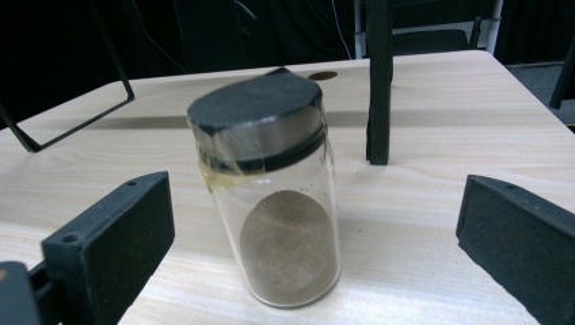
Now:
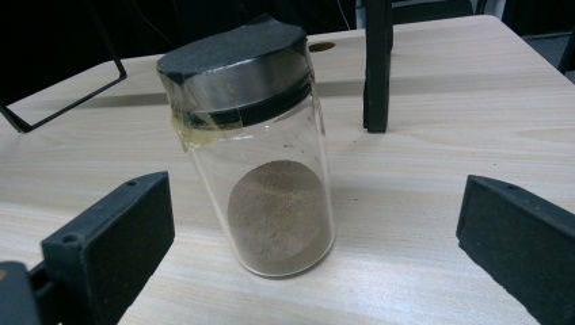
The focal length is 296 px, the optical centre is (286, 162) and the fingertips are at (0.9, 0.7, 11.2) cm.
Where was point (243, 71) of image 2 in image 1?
[268, 126]
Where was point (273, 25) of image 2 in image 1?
[291, 77]
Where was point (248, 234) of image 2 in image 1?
[260, 265]
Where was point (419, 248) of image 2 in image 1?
[421, 281]
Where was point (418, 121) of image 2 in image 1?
[418, 154]
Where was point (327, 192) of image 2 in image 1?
[335, 228]
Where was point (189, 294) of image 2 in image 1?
[201, 322]
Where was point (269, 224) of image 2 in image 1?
[279, 255]
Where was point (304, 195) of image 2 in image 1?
[312, 229]
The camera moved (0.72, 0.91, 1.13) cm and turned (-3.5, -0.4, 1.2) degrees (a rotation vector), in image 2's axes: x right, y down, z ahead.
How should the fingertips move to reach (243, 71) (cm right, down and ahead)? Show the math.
Same point in image 1: (268, 126)
Lens distortion: small
With the camera's turn undone = (268, 126) rotated by (3.5, 0.4, -1.2) degrees = (269, 108)
Shift in y = 108 − 71 = 37 px
Pixels from centre = 108 − 162 = -54 px
Depth = (focal length × move down − pixels from centre × move ahead) ÷ shift = (296 × 0.91 − (-54) × 1.13) ÷ 37 = (269.36 − (-61.02)) ÷ 37 = 330.38 ÷ 37 = 8.9 cm
Right of the camera = (x − centre x) × depth ÷ focal length = (243 − 286) × 8.9 ÷ 296 = -1.3 cm
Down from the camera = (y − centre y) × depth ÷ focal length = (71 − 162) × 8.9 ÷ 296 = -2.7 cm
From the fingertips = (right, down, depth) − fingertips = (-1.3, -2.7, 8.9) − (0.9, 0.7, 11.2) = (-2.2, -3.4, -2.3) cm
If I closed now, would that point be between the fingertips? no
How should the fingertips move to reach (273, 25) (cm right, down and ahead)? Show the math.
Same point in image 1: (291, 77)
Lens distortion: small
With the camera's turn undone = (291, 77) rotated by (3.5, 0.4, -1.2) degrees = (291, 57)
Shift in y = 57 − 25 = 32 px
Pixels from centre = 57 − 162 = -105 px
Depth = (focal length × move down − pixels from centre × move ahead) ÷ shift = (296 × 0.91 − (-105) × 1.13) ÷ 32 = (269.36 − (-118.65)) ÷ 32 = 388.01 ÷ 32 = 12.1 cm
Right of the camera = (x − centre x) × depth ÷ focal length = (273 − 286) × 12.1 ÷ 296 = -0.5 cm
Down from the camera = (y − centre y) × depth ÷ focal length = (25 − 162) × 12.1 ÷ 296 = -5.6 cm
From the fingertips = (right, down, depth) − fingertips = (-0.5, -5.6, 12.1) − (0.9, 0.7, 11.2) = (-1.4, -6.3, 0.9) cm
If I closed now, would that point be between the fingertips? no
